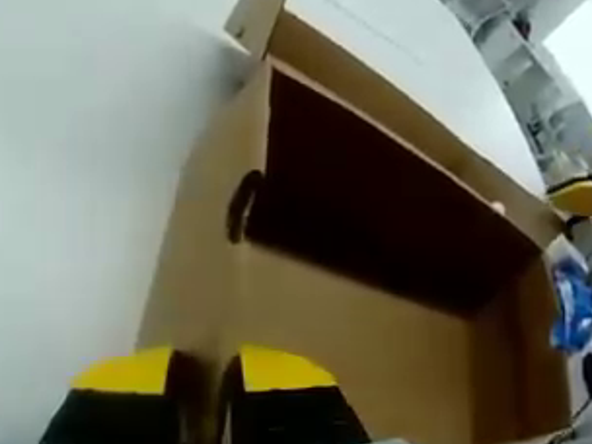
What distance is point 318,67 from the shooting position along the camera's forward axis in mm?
314

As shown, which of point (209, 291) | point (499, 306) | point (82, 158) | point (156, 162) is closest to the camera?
point (209, 291)

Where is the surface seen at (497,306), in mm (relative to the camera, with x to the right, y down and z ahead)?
(173, 75, 315)

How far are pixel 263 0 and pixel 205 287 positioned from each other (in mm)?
204

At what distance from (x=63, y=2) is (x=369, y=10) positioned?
49.0cm

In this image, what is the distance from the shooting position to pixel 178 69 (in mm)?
265

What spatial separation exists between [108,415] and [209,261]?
6.7 centimetres

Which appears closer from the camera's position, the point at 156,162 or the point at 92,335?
the point at 92,335

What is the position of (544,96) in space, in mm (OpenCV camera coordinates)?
(2946, -1272, 3956)

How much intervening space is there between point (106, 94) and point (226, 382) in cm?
19.2

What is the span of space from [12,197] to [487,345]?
343 mm

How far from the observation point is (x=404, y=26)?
66.0cm

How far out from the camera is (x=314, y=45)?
0.303 m

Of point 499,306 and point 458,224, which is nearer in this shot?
point 458,224

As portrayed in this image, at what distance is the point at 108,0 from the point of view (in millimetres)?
252

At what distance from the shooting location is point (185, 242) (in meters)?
0.162

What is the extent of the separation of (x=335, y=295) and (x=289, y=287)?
33 millimetres

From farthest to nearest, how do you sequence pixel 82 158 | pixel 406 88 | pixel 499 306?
1. pixel 406 88
2. pixel 499 306
3. pixel 82 158

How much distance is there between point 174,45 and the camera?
0.897 ft

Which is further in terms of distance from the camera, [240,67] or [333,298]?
[240,67]

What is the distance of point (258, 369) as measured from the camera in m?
0.098

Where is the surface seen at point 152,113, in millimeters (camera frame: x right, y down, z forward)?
(-87, -66, 234)

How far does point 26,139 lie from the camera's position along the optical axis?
0.174 meters
